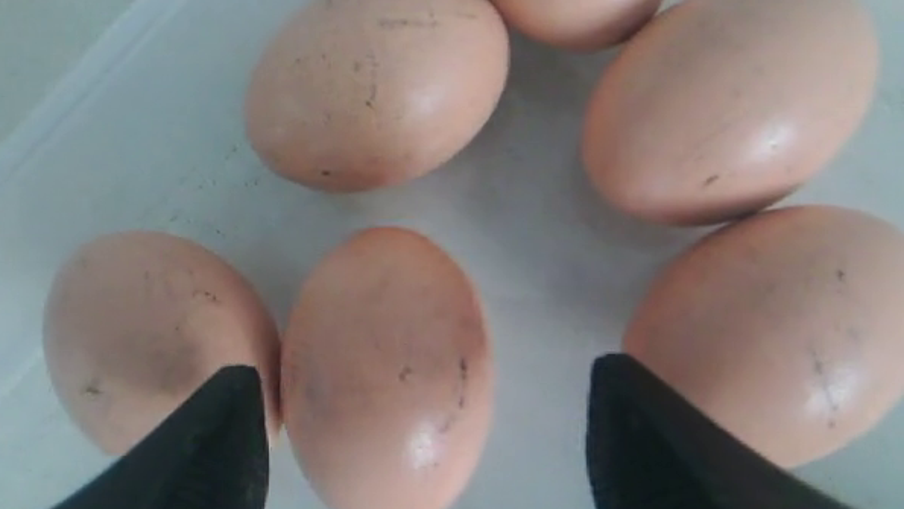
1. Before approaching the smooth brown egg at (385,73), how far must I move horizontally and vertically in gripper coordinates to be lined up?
0.007 metres left / 0.048 metres up
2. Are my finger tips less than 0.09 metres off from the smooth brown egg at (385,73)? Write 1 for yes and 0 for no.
1
